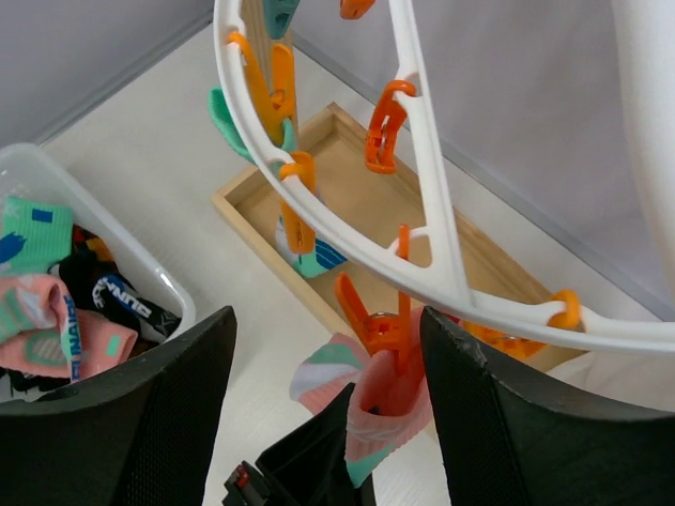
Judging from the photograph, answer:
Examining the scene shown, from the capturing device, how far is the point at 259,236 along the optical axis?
0.552m

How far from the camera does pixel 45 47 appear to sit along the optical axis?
2.044 feet

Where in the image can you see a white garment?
(647, 125)

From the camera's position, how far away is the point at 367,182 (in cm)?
63.9

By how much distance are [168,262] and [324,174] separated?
261 mm

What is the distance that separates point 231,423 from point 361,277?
0.829 ft

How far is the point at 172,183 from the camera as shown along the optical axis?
0.632m

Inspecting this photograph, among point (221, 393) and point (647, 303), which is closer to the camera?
point (221, 393)

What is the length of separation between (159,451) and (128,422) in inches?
0.66

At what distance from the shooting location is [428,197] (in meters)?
0.144

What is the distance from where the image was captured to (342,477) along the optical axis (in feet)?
0.699

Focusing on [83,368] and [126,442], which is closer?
[126,442]

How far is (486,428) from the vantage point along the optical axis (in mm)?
86

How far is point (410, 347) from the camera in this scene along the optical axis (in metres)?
0.164

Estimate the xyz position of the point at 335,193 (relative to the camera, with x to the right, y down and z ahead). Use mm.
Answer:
(-3, -90, 631)

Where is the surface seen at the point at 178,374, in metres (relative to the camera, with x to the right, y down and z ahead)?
(-0.035, 0.027, 0.092)

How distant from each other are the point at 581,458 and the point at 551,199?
2.121 ft

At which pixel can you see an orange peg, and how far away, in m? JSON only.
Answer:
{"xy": [385, 328], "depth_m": 0.168}

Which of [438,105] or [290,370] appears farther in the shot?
[438,105]
